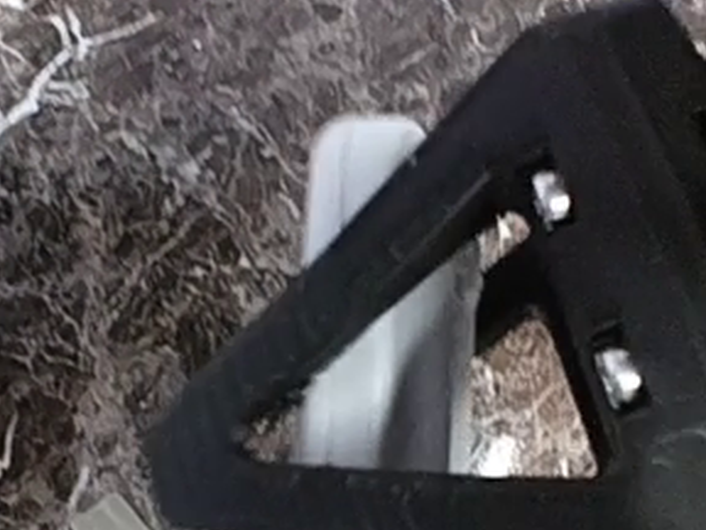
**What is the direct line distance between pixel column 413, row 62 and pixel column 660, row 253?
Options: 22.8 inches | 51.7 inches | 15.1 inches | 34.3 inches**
15.1 inches

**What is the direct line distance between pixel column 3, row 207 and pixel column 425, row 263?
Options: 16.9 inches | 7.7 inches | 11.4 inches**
11.4 inches

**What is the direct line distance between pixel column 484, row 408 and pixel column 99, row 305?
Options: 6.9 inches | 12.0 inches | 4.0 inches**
6.9 inches

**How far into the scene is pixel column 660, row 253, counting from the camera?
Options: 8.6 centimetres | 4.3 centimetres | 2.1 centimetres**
8.6 centimetres

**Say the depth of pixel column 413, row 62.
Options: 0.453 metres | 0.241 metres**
0.453 metres

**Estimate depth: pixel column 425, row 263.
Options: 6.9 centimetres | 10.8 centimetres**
10.8 centimetres

